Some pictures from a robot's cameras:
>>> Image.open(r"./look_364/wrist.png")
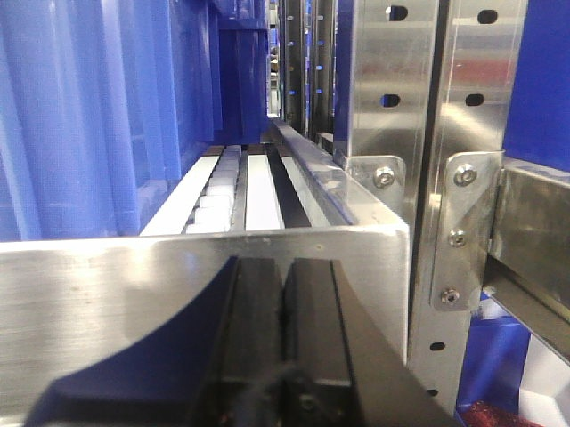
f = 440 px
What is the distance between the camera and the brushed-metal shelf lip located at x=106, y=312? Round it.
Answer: 16 centimetres.
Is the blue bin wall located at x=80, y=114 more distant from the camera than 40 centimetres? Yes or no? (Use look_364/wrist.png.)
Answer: No.
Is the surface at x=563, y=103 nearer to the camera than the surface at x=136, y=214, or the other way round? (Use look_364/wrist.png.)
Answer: The surface at x=136, y=214.
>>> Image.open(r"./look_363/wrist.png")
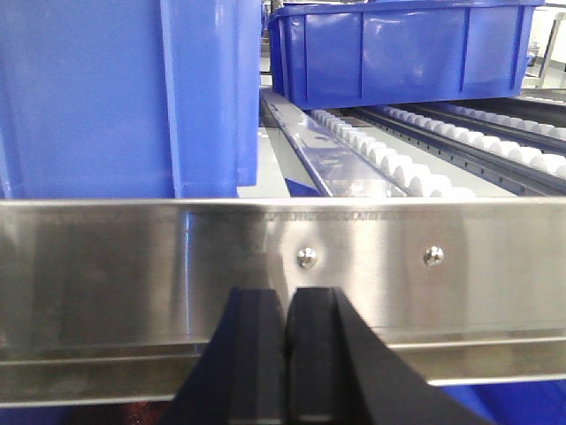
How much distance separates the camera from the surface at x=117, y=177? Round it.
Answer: 22 centimetres.
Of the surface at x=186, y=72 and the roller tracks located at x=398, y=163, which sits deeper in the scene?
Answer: The roller tracks located at x=398, y=163.
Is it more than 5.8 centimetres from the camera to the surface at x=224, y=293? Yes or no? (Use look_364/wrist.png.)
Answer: Yes.
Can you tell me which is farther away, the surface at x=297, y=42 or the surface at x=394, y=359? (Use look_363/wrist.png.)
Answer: The surface at x=297, y=42.
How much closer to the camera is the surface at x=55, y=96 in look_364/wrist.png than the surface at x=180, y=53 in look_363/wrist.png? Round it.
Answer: 5 centimetres.
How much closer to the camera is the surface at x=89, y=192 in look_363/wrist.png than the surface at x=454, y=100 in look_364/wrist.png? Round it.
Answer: 5 centimetres.
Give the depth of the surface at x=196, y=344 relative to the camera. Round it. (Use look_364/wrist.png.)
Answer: 8 centimetres.
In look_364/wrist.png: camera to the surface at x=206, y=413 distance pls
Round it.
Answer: 6 centimetres.
